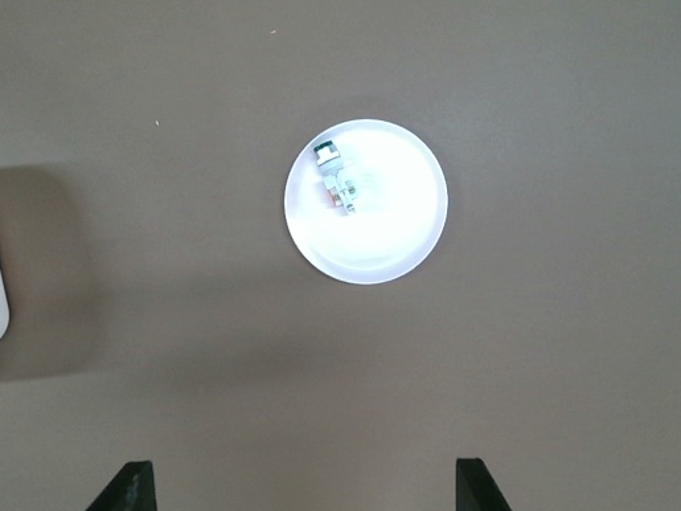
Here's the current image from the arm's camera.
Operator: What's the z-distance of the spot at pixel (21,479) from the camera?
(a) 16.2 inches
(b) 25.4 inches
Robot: (b) 25.4 inches
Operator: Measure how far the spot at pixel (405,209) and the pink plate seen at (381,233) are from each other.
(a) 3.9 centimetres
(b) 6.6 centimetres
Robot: (a) 3.9 centimetres
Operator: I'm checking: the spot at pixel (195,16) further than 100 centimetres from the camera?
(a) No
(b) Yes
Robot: (a) No
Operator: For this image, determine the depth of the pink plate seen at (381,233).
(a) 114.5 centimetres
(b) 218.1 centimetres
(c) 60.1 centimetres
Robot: (c) 60.1 centimetres
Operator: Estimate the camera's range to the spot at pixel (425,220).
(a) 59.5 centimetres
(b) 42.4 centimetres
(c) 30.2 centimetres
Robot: (a) 59.5 centimetres
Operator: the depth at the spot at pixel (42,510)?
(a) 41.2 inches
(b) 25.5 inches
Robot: (b) 25.5 inches
